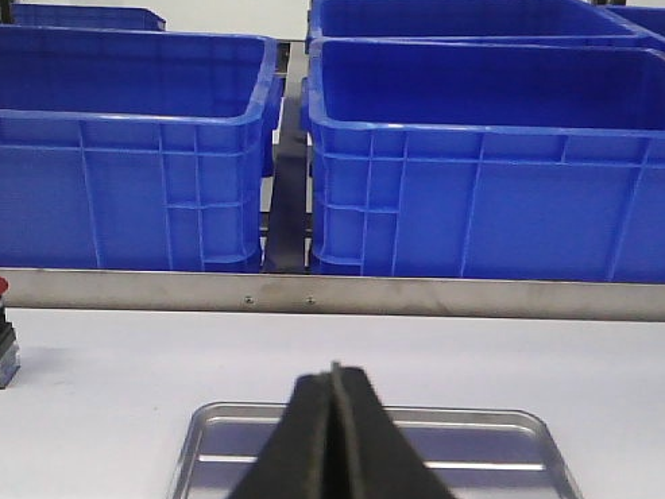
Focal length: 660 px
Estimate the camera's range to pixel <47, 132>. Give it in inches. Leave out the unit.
21.1
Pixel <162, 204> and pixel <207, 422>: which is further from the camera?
pixel <162, 204>
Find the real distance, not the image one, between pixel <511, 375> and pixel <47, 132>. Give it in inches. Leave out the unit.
16.5
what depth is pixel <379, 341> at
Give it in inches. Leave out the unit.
22.2
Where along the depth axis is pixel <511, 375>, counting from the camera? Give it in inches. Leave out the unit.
20.7
